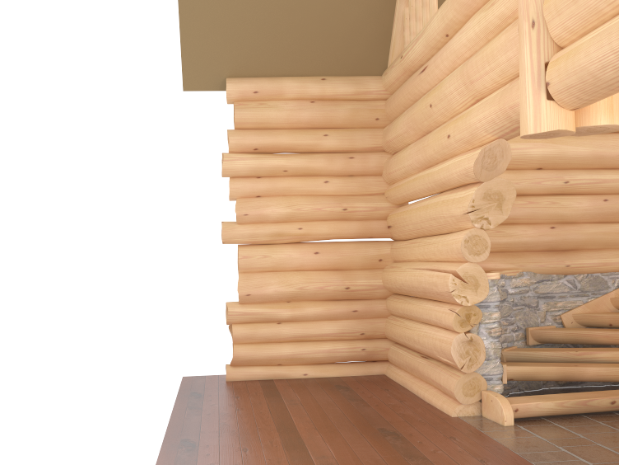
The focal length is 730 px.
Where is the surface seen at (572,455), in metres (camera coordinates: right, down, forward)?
(2.19, 1.86, 6.08)

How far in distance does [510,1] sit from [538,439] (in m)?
3.87

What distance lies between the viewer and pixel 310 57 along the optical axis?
10597mm

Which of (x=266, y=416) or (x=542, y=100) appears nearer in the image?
(x=542, y=100)

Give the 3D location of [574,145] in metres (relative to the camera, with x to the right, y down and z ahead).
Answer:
(3.29, -1.07, 9.17)

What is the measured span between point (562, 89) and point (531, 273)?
426 cm

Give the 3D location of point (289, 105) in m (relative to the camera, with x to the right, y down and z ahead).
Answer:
(-0.29, -1.83, 10.63)

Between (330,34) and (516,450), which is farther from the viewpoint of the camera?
(330,34)

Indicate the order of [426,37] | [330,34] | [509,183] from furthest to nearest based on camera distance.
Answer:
[330,34]
[426,37]
[509,183]

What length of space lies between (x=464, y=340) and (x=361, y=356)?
321cm

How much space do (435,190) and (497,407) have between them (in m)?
2.64

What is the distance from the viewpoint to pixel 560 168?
9280 mm

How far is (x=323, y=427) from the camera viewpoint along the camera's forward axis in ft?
24.1

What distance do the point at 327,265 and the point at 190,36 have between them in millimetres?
3768

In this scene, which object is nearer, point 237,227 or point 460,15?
point 460,15

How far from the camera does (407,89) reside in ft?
31.2

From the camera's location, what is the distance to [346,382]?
10.0 metres

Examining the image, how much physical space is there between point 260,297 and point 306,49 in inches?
142

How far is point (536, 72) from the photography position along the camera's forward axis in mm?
5558

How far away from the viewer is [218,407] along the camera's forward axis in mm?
8525

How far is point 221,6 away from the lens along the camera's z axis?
999 centimetres

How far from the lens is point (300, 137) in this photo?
1061 cm

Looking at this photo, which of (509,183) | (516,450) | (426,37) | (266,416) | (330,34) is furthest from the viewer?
(330,34)
